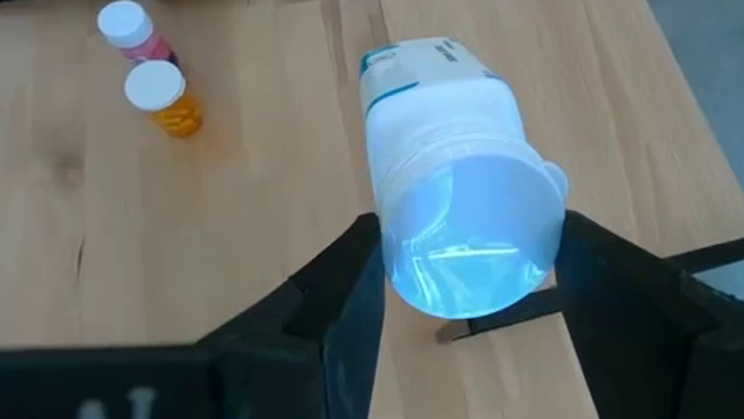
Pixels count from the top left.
For the white bottle seen at 469,192 and the orange bottle seen at 155,86 to be equally far from the camera by moving only the orange bottle seen at 155,86, should the orange bottle seen at 155,86 go away from the camera or toward the camera?
Toward the camera.
If you flipped this picture across its vertical axis, on which side of the white bottle seen at 469,192 would the orange bottle seen at 155,86 be: right or left?
Right.
If a point cloud filter discards everything nearer than a cutoff distance, which of the orange bottle seen at 155,86 or the white bottle seen at 469,192 could survive while the other is cut?
The orange bottle.
If fog creeps into the image from the bottom edge, which of the white bottle seen at 469,192 or the orange bottle seen at 155,86 is swallowed first?
The white bottle.
After a quarter turn to the left, which edge would the orange bottle seen at 155,86 be closer to, the bottom or top?
Bottom.
